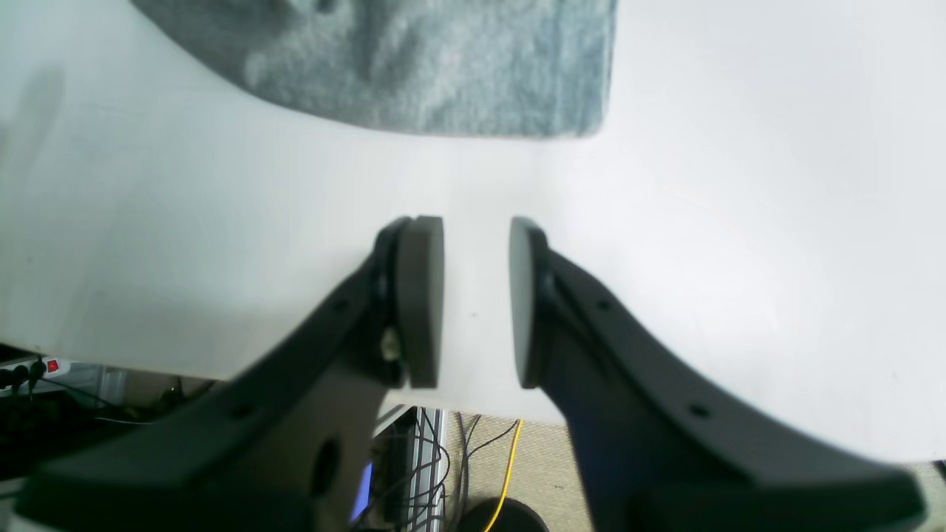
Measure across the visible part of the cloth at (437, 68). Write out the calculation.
True size ≈ 16.7 cm
Edge pixels: (211, 68), (610, 68)
Apparent size = 610 − 211 = 399 px
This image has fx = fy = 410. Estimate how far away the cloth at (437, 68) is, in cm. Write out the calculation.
Depth = focal length × true size ÷ apparent size = 410 × 16.7 ÷ 399 = 17.2 cm
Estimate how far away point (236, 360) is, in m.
0.161
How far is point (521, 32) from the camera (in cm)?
16.0
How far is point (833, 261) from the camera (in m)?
0.143
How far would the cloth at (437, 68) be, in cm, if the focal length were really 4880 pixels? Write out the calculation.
Depth = focal length × true size ÷ apparent size = 4880 × 16.7 ÷ 399 = 204.3 cm
